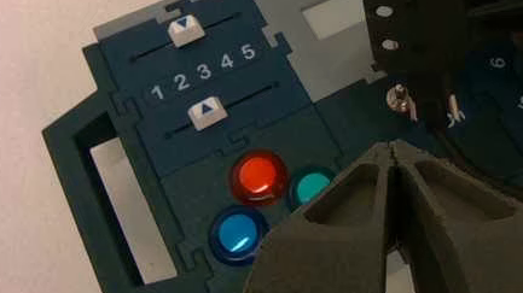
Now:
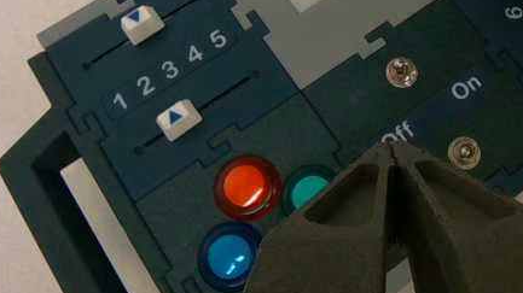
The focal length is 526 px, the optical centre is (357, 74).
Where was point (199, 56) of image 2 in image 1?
[230, 63]
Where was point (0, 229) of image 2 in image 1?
[14, 203]
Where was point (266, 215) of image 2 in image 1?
[273, 203]
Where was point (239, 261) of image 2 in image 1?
[246, 240]
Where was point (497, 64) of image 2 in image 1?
[479, 103]
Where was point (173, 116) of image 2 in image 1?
[204, 108]
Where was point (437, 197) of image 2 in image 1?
on the gripper
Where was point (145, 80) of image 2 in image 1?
[181, 77]
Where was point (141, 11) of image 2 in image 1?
[188, 19]
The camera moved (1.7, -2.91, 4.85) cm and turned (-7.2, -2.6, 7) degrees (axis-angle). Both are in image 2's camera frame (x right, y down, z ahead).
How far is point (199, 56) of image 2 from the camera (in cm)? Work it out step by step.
Match in image 1: (230, 63)
Lens distortion: small
With the camera's turn undone = (230, 63) rotated by (7.2, 2.6, -7) degrees = (250, 11)
Parallax in x = 250 - 199 = 51 px
Pixels from centre = 250 - 357 = -107 px
Depth = (focal length × move right - pixels from centre × move ahead) / parallax = (526 × 1.7 - (-107) × 4.85) / 51 = (894.2 - (-518.95)) / 51 = 1413.15 / 51 = 27.7 cm
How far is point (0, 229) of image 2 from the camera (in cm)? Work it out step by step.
Match in image 1: (14, 203)
Lens distortion: small
With the camera's turn undone = (14, 203) rotated by (7.2, 2.6, -7) degrees = (69, 169)
Parallax in x = 69 - 0 = 69 px
Pixels from centre = 69 - 357 = -288 px
Depth = (focal length × move right - pixels from centre × move ahead) / parallax = (526 × 1.7 - (-288) × 4.85) / 69 = (894.2 - (-1396.8)) / 69 = 2291 / 69 = 33.2 cm
